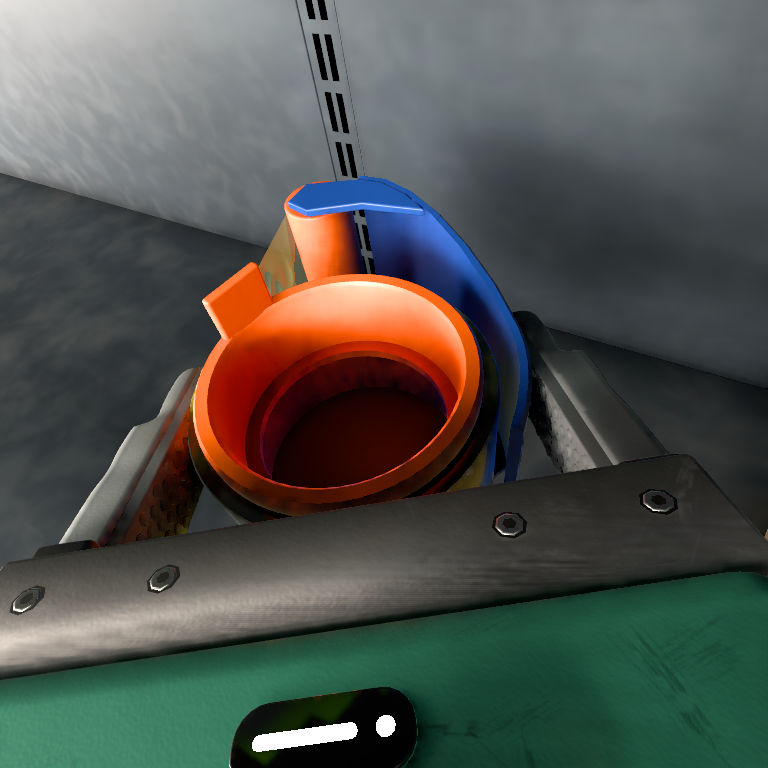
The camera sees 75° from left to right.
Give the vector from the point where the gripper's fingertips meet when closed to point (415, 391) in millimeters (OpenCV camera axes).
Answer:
(20, 9, 23)

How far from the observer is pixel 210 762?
0.05m

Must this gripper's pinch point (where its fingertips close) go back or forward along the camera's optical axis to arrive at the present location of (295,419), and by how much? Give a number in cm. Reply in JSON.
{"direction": "forward", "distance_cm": 2.3}

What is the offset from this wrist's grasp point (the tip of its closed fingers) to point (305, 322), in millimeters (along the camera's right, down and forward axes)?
(-17, -14, -2)

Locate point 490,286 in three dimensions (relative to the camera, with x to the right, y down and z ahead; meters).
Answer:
(0.030, -0.028, 0.143)

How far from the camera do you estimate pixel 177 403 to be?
0.14 meters

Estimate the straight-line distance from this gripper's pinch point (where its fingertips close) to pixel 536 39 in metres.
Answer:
0.19

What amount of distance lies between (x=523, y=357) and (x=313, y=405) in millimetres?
92

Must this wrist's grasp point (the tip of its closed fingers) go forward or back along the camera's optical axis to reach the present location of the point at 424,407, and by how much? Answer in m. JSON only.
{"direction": "forward", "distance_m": 0.021}

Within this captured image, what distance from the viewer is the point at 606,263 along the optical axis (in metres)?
0.31

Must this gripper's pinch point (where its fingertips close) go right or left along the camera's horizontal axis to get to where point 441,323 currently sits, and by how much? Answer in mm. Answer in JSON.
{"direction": "right", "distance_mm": 24}

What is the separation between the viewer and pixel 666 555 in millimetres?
63

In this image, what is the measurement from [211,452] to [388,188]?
0.11m

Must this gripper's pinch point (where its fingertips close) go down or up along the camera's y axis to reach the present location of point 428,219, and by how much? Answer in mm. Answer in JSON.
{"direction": "up", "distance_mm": 50}

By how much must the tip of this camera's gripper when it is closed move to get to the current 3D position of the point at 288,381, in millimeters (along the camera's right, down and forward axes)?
(-24, 5, 3)

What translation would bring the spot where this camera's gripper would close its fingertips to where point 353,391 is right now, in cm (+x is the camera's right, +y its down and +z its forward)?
(-0.4, 0.9, 3.0)

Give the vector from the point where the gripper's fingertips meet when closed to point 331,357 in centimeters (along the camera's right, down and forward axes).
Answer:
(-1.0, -0.3, 0.7)

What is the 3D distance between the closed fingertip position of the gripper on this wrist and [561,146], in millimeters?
190

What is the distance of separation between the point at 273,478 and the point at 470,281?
3.71 inches

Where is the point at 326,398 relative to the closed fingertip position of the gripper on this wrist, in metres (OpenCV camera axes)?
(-0.014, 0.011, 0.029)
